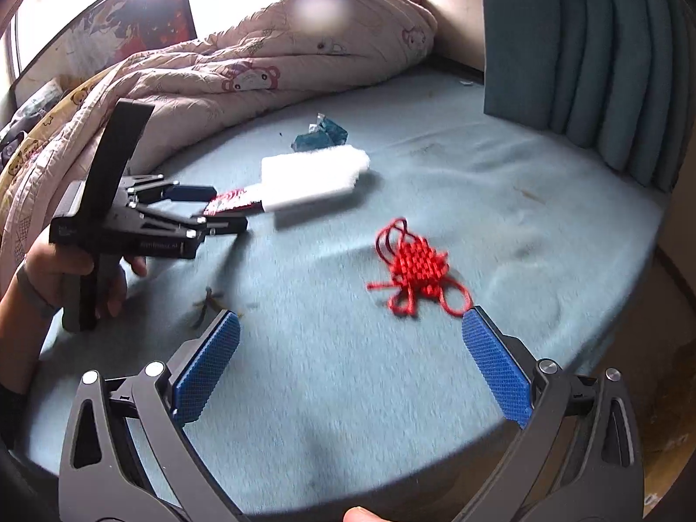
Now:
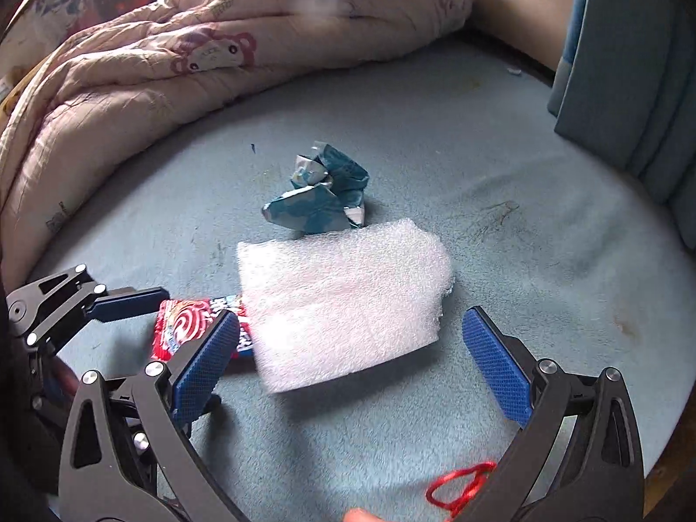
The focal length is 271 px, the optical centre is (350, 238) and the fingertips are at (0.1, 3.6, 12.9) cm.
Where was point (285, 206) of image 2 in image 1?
[304, 140]
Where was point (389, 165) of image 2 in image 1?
[361, 134]
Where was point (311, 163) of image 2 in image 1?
[317, 126]
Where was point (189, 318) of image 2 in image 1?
[230, 195]
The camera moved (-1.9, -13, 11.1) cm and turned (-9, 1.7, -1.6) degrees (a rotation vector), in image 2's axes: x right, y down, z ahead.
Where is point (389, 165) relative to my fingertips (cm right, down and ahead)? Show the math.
Match in image 1: (361, 134)
Lens distortion: too large to triangulate
Depth by eye: about 20.0 cm
Right of the camera: about 2.9 cm
Down from the camera: about -5.6 cm
Offset = (right, down, depth) - fingertips = (2.9, -5.6, 20.0) - (0.1, 3.6, 12.9) = (2.8, -9.2, 7.1) cm
Is that point where the fingertips would close? no
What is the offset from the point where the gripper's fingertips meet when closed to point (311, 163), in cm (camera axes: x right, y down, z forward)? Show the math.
Match in image 1: (317, 126)
Lens distortion: too large to triangulate
Depth by eye: about 15.9 cm
Right of the camera = (x - centre x) * depth / focal length = (311 - 350) * 15.9 / 271 = -2.3 cm
Down from the camera = (y - centre y) * depth / focal length = (163 - 238) * 15.9 / 271 = -4.4 cm
Offset = (right, down, depth) - fingertips = (-2.3, -4.4, 15.9) - (0.1, 3.6, 12.9) = (-2.4, -8.0, 3.0) cm
Is that point where the fingertips would close? no
